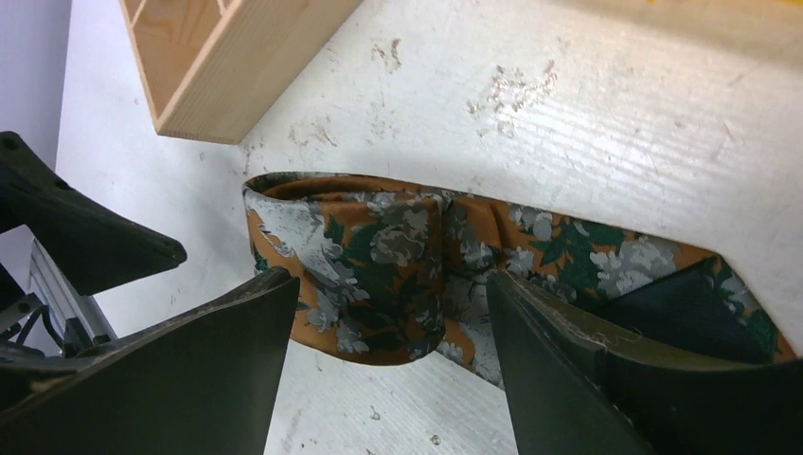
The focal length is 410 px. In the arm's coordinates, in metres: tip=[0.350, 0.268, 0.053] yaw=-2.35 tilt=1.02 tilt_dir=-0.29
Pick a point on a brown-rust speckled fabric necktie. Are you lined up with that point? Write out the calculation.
Brown-rust speckled fabric necktie: pixel (391, 245)
Where the gripper would land if it went straight down: (390, 277)
Error right in the picture ≈ 0.006 m
Error up in the picture ≈ 0.011 m
Picture right, in the arm's axes = (cos(yaw), sin(yaw)) = (cos(-2.35), sin(-2.35)) = (-0.703, -0.711)
Picture up, in the arm's axes = (-sin(yaw), cos(yaw)) = (0.711, -0.703)
Move = error right × picture right + error up × picture up = 0.006 × (-0.703, -0.711) + 0.011 × (0.711, -0.703) = (0.004, -0.012) m
New position = tip + move = (0.350, 0.268) + (0.004, -0.012) = (0.354, 0.256) m
Distance to move = √(0.004² + (-0.012)²) = 0.013 m
Lined up (within 0.02 m)? 0.013 < 0.02, so yes
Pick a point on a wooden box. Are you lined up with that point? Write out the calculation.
Wooden box: pixel (224, 51)
Where the gripper would land if it went straight down: (390, 277)
Error right in the picture ≈ -0.105 m
Error up in the picture ≈ 0.106 m
Picture right, in the arm's axes = (cos(yaw), sin(yaw)) = (cos(-2.35), sin(-2.35)) = (-0.703, -0.711)
Picture up, in the arm's axes = (-sin(yaw), cos(yaw)) = (0.711, -0.703)
Move = error right × picture right + error up × picture up = -0.105 × (-0.703, -0.711) + 0.106 × (0.711, -0.703) = (0.149, 0.000) m
New position = tip + move = (0.350, 0.268) + (0.149, 0.000) = (0.499, 0.268) m
Distance to move = √(0.149² + 0.000²) = 0.149 m
Lined up (within 0.02 m)? 0.149 ≥ 0.02, so no
